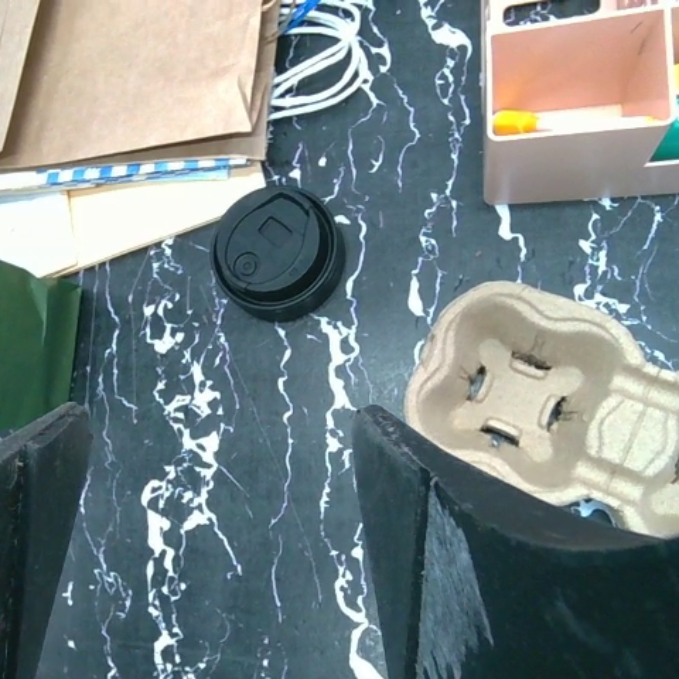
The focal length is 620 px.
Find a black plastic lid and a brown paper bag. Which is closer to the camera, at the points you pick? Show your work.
Black plastic lid: at (279, 239), depth: about 40.2 cm
Brown paper bag: at (86, 78), depth: about 47.7 cm
Depths: 40.2 < 47.7
Closer: black plastic lid
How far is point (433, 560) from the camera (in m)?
0.09
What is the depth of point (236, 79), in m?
0.40
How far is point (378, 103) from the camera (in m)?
0.43
